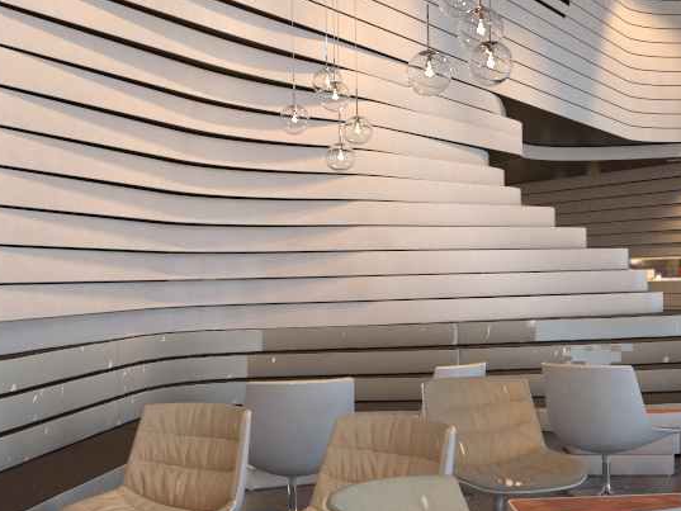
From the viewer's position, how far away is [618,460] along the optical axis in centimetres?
694

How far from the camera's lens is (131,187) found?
6.48 m

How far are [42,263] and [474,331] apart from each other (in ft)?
12.1

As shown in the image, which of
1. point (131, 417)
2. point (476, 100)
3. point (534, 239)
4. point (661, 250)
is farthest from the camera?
point (661, 250)

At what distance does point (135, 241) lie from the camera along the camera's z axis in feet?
21.5

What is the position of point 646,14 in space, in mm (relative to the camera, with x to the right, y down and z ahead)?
(3833, -3023, 14662)

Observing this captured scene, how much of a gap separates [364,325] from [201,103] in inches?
84.9

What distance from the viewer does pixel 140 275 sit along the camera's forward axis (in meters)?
6.77

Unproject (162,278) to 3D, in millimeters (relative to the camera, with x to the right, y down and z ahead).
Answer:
(-1138, 146, 7107)

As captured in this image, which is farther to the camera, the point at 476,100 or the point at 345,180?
the point at 476,100

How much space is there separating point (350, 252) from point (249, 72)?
1.65 meters

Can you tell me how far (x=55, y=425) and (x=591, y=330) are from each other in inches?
172

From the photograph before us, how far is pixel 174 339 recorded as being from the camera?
746 cm

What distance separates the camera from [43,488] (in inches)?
185

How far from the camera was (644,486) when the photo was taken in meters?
6.60

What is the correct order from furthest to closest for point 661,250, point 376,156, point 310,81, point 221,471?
point 661,250 > point 376,156 > point 310,81 > point 221,471

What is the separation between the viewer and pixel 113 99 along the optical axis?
5897mm

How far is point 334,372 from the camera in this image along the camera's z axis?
25.9 ft

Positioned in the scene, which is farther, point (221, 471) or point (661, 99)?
point (661, 99)

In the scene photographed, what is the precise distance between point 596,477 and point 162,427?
11.2ft

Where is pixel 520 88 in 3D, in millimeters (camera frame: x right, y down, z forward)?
(1697, -1580, 10897)

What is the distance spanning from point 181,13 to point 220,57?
531mm

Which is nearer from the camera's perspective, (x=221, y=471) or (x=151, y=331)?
(x=221, y=471)
